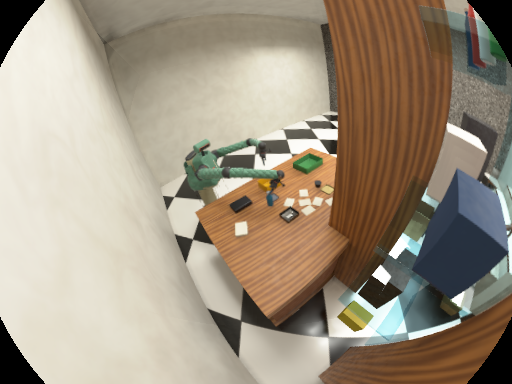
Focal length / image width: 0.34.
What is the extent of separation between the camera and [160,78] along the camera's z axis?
3.015 m

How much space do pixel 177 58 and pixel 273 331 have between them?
5410mm

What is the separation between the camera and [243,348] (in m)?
1.283

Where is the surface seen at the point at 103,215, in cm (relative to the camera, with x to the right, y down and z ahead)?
(-95.4, 14.7, 76.8)

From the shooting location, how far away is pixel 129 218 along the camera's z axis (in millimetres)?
1187

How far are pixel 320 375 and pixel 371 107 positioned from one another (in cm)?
217.2

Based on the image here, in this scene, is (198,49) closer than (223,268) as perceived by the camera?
No

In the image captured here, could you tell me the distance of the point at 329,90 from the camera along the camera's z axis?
6.315 meters

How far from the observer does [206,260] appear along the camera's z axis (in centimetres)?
228.9

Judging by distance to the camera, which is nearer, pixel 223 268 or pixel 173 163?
pixel 223 268

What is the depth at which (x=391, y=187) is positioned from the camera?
29.55 inches

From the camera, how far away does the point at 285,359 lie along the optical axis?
1.121 metres

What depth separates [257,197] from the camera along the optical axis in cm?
192.3

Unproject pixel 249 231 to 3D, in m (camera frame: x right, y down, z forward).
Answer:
(-0.060, 0.367, 1.567)

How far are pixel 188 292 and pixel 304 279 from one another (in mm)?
1244

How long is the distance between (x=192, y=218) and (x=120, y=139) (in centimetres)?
189.8

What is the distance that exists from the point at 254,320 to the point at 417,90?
7.486 ft

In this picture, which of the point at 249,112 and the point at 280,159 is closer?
the point at 280,159

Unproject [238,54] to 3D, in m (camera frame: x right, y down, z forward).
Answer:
(-0.492, -3.869, 3.733)

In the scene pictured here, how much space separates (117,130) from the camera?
1.867 meters

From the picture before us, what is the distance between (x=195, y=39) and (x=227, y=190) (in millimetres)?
3970

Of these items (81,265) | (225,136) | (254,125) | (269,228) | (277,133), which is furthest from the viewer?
(277,133)

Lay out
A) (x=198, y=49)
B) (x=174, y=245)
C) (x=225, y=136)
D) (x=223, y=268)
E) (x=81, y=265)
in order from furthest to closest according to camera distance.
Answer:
(x=225, y=136)
(x=198, y=49)
(x=174, y=245)
(x=223, y=268)
(x=81, y=265)
